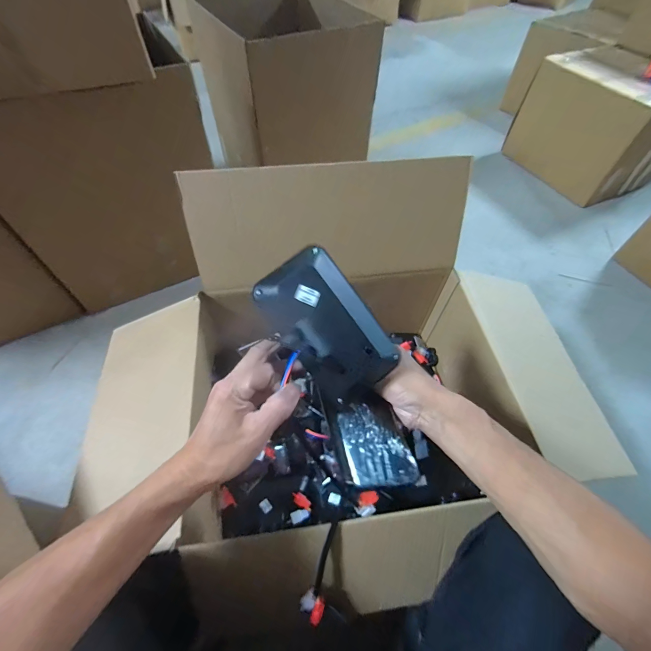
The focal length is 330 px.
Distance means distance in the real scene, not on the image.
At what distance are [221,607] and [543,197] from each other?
181.8cm

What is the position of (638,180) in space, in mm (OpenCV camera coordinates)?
(1291, -599, 1376)

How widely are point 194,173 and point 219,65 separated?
0.943 metres

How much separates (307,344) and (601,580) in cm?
30.9

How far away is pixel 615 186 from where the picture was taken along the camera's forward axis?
1.356 metres

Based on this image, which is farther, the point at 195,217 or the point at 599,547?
the point at 195,217

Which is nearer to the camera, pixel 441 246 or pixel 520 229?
pixel 441 246

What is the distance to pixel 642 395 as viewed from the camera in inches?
36.59

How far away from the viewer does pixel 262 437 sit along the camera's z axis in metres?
0.295

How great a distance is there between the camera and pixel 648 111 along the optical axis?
1.101 meters

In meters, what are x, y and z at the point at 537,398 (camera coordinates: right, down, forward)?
(0.422, 0.146, 0.663)

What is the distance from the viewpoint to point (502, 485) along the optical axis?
12.66 inches

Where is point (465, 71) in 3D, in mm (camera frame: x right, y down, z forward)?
(924, -1672, 2199)

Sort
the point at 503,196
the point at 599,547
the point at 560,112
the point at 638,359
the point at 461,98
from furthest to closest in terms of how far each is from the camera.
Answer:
the point at 461,98 > the point at 503,196 > the point at 560,112 > the point at 638,359 > the point at 599,547

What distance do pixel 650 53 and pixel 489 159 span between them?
0.610m

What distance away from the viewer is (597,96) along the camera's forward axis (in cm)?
121.1

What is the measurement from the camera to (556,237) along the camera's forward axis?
135.2 cm

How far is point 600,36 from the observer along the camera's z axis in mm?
1424

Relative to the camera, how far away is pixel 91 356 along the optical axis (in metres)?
1.005

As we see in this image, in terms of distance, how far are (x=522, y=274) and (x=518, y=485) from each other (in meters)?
1.042

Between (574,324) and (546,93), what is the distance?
0.961 meters

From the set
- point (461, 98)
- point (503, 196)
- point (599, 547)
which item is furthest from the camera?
point (461, 98)

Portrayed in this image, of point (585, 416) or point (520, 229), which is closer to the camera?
point (585, 416)
